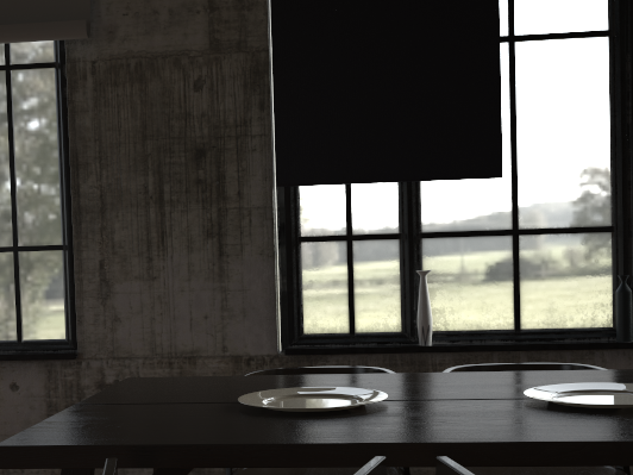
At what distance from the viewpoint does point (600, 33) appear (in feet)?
18.9

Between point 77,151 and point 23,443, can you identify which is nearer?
point 23,443

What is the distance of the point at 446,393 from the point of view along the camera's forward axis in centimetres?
387

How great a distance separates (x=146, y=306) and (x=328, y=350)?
3.44 feet

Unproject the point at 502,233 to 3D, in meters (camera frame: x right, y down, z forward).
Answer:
(1.00, -0.02, 5.80)

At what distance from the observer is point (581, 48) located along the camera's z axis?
5.79 meters

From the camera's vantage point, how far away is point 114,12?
5860mm

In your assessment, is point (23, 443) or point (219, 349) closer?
point (23, 443)

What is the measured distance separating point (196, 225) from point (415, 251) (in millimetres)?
1212

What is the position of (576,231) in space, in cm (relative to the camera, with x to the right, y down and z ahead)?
(139, -3, 578)

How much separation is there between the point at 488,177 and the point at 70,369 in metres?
2.54

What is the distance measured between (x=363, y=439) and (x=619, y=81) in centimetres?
342

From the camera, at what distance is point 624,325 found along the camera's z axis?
563 cm

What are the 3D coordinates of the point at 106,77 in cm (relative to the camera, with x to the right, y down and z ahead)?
(-117, -89, 586)

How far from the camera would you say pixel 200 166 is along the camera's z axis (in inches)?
229

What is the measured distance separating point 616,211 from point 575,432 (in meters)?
2.95

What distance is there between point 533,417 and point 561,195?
8.80 feet

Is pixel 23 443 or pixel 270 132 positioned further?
pixel 270 132

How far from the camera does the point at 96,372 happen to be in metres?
5.85

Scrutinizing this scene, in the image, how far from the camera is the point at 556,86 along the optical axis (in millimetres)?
5795

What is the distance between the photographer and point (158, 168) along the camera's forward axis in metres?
5.84
